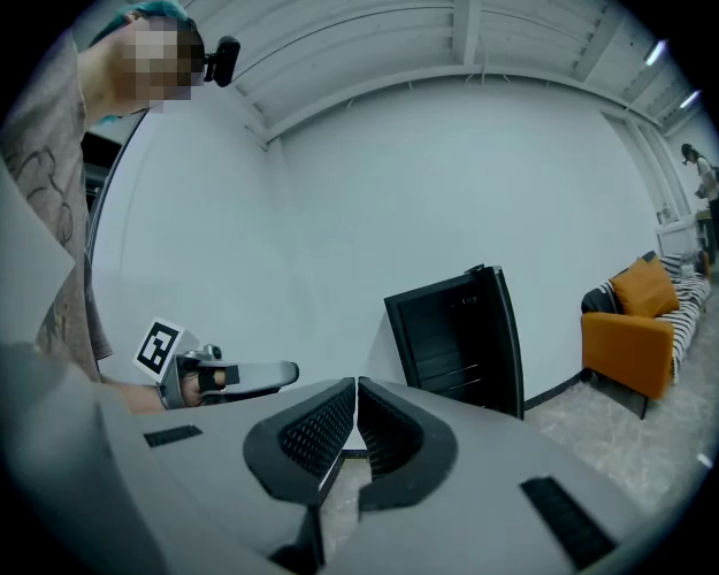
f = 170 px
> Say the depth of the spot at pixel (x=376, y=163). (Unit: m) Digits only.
1.073
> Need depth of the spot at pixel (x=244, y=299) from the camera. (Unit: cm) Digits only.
81.1
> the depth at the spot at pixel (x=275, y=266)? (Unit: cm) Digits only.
106.7
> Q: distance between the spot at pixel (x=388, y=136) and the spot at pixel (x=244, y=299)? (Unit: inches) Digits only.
58.0
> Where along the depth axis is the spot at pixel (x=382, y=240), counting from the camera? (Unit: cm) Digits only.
105.2
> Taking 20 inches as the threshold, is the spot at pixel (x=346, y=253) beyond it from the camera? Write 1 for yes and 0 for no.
1
